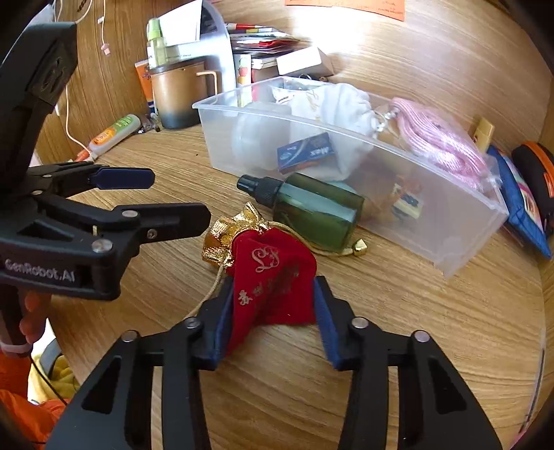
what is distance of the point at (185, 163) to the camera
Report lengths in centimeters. roughly 22.7 cm
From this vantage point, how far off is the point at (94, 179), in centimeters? roughly 11.9 cm
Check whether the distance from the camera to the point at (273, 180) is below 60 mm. nope
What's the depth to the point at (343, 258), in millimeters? roughly 144 mm
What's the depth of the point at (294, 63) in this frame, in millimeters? roughly 253 mm
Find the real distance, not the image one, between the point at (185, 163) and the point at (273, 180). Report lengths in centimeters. roughly 13.4 cm
